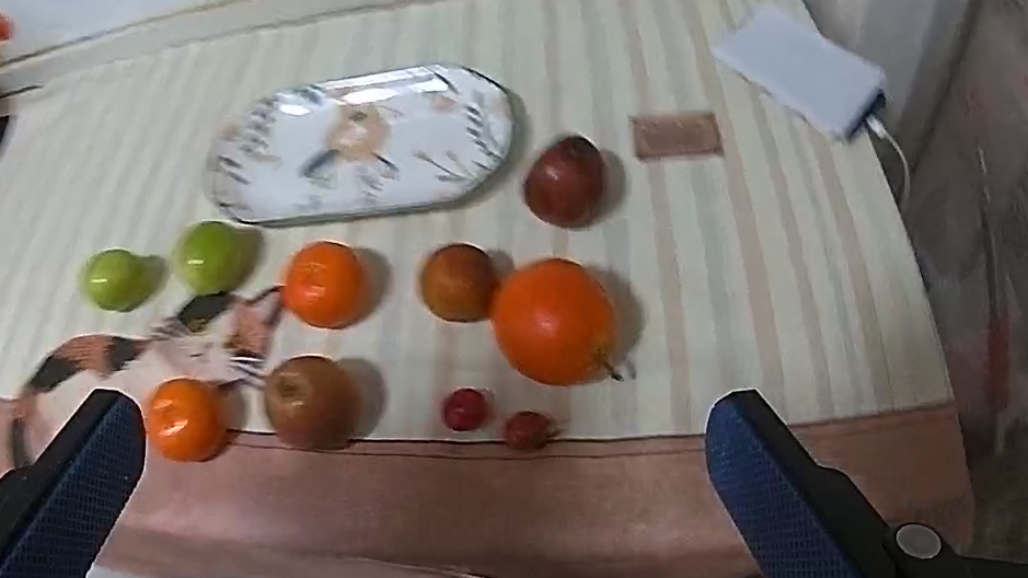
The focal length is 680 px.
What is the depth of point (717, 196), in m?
0.495
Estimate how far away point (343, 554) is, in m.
0.408
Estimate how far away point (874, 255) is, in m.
0.428
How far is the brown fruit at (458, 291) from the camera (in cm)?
47.1
